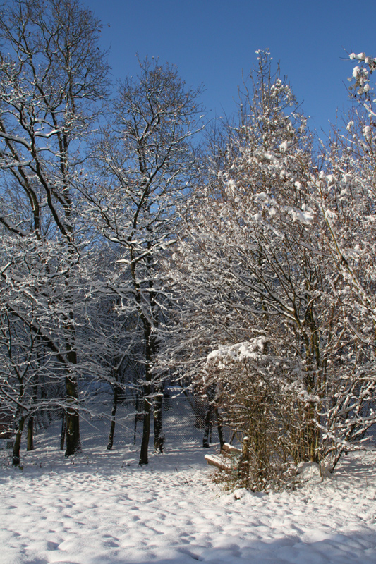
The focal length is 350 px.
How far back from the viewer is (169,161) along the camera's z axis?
10.6 m

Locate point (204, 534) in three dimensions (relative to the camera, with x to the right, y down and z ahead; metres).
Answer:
(0.16, 2.40, 3.37)

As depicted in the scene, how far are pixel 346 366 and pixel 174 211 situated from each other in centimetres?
677

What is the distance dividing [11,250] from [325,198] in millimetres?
7707

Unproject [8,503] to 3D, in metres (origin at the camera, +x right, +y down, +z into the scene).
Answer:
(-2.28, 2.83, 4.52)

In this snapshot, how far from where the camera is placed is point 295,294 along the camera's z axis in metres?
5.70

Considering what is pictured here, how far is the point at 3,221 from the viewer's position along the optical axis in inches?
389

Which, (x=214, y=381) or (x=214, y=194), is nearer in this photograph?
(x=214, y=381)

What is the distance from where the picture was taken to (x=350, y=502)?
14.6 feet

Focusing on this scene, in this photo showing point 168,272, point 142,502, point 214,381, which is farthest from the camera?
point 168,272

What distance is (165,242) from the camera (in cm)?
989

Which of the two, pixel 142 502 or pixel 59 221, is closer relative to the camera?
pixel 142 502

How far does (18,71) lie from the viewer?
9.19 m

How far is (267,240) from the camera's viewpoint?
237 inches

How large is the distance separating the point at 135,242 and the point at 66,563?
762cm

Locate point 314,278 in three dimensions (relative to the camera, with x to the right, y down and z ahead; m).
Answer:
(2.28, -0.07, 6.36)

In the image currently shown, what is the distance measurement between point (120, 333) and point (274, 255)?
25.9 ft

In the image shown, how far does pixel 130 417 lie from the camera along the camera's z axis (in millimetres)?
16125

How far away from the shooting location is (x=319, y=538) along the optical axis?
3.30m

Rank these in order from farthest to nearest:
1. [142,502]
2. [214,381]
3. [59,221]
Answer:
[59,221] > [214,381] > [142,502]

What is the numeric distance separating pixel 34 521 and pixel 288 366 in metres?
3.92

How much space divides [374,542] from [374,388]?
2427mm

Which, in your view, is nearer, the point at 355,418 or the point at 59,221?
the point at 355,418
